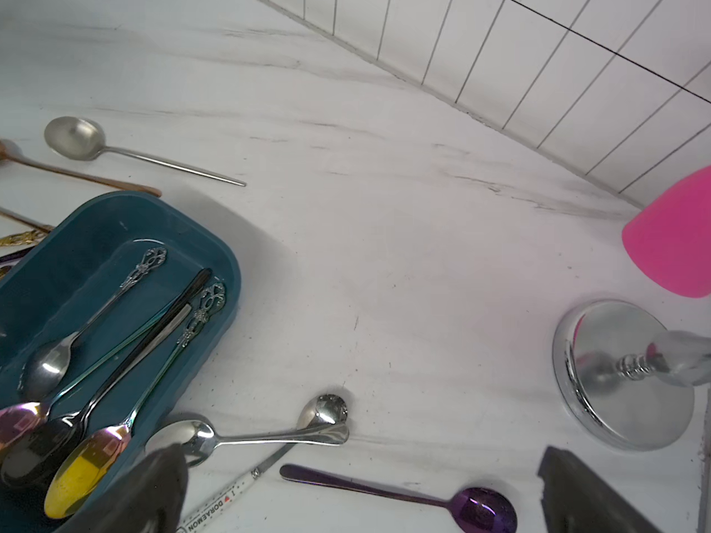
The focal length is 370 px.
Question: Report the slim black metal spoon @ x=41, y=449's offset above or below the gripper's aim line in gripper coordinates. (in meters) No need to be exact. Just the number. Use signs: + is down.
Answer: 0.17

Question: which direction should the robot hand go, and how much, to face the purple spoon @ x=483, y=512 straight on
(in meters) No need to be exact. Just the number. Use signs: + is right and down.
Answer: [0.10, 0.24]

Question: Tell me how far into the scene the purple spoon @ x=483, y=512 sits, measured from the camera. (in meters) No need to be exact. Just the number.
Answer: 0.32

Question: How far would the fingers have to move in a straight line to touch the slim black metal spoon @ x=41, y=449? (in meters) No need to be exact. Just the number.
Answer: 0.34

